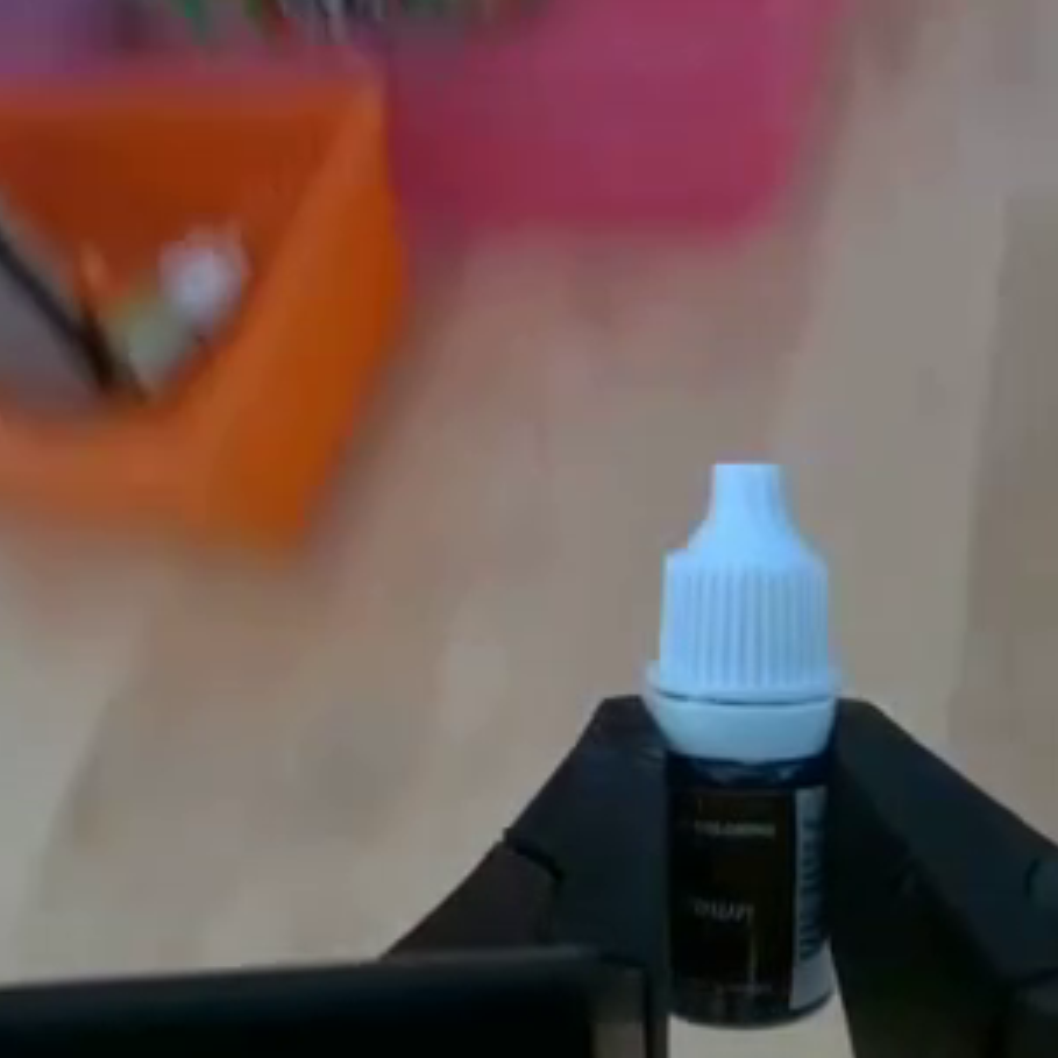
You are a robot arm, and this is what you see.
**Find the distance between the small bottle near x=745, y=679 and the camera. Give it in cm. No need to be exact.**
Somewhere near 9 centimeters.

